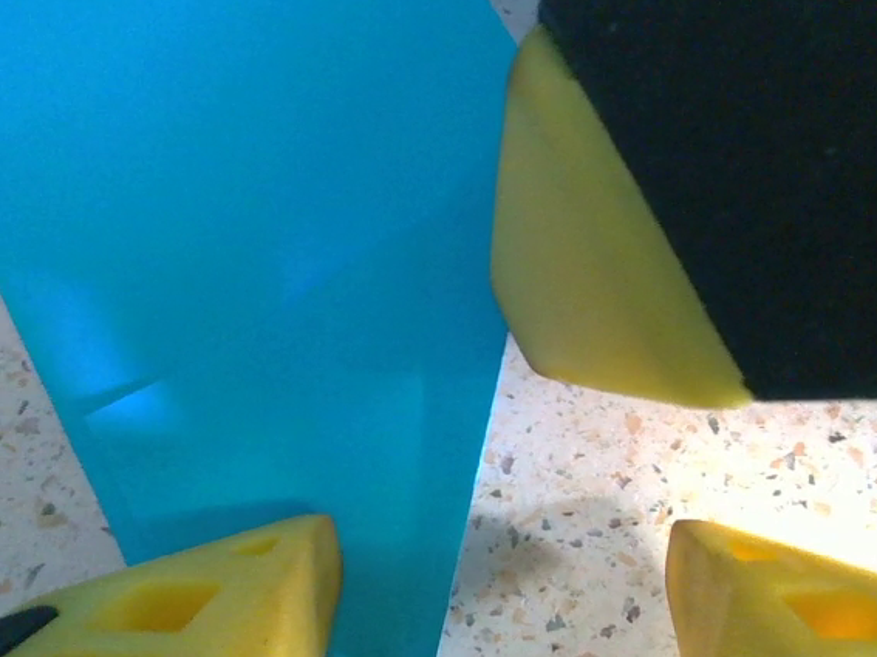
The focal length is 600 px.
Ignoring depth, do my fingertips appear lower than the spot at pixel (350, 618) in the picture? no
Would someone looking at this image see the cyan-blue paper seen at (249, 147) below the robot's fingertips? no
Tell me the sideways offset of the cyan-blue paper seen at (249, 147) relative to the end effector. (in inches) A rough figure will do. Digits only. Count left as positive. 2
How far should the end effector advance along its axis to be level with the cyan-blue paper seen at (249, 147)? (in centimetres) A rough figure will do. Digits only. 5
